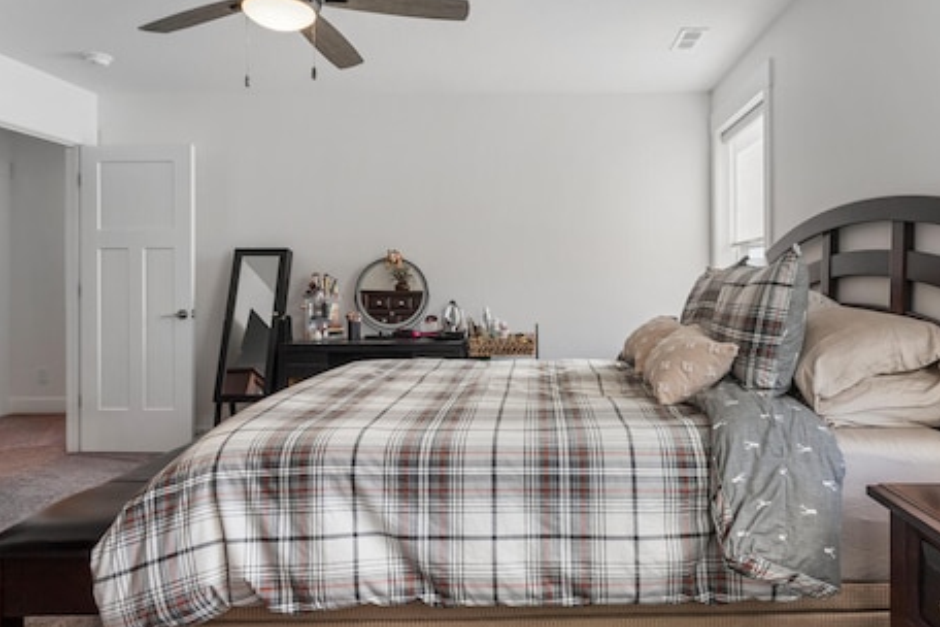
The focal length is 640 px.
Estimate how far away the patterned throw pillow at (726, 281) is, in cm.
250.0
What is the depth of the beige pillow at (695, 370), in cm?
188.6
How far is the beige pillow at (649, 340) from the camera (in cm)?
252.1
